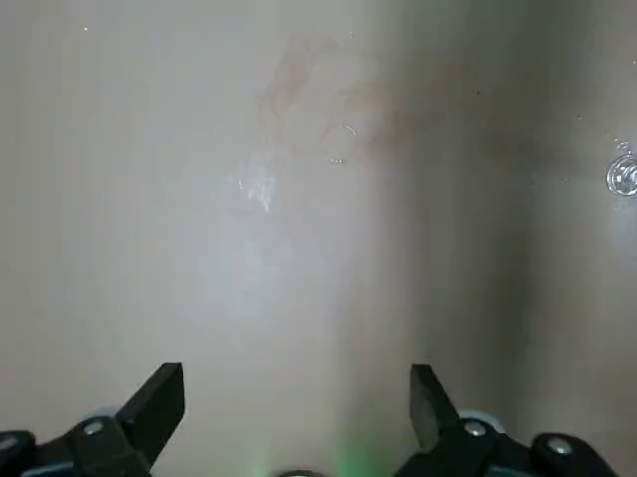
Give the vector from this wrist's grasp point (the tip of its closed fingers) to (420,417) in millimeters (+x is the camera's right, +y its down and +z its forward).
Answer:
(42, 8, -27)

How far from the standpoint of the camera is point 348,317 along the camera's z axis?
0.621 m

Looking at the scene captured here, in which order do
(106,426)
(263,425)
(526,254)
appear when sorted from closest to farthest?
1. (106,426)
2. (526,254)
3. (263,425)

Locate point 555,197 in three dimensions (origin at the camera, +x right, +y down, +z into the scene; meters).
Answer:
(0.347, -0.069, 0.565)

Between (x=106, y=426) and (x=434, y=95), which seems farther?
(x=434, y=95)

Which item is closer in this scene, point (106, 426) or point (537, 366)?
point (106, 426)

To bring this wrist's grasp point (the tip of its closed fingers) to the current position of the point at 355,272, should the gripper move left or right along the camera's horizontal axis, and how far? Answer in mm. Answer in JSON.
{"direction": "right", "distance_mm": 63}

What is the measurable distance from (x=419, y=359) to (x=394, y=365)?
4.2cm

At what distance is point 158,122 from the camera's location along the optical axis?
551 millimetres

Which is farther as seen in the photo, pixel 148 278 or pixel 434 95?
pixel 148 278

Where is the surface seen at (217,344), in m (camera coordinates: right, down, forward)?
(-0.170, 0.166, 0.638)

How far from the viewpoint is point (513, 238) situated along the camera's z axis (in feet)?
1.910

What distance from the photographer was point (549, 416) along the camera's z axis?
659mm

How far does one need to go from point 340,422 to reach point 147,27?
0.683 meters

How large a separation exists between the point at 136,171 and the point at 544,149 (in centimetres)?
59.5

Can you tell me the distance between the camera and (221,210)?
1.907 ft

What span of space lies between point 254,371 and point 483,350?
0.381 meters

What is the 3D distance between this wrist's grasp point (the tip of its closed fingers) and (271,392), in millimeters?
548

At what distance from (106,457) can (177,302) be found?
572mm

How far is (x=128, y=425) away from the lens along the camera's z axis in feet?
0.348

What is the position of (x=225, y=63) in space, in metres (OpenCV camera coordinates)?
(-0.131, -0.250, 0.529)

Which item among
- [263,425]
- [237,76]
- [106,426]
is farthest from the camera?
[263,425]

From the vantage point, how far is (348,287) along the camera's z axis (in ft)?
1.994

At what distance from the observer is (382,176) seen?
1.849ft

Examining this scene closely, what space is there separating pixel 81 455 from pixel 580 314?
707 mm

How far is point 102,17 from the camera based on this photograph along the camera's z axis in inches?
20.41

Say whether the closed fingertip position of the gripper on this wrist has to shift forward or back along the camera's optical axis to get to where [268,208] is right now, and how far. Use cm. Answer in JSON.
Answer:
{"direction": "forward", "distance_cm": 42.3}
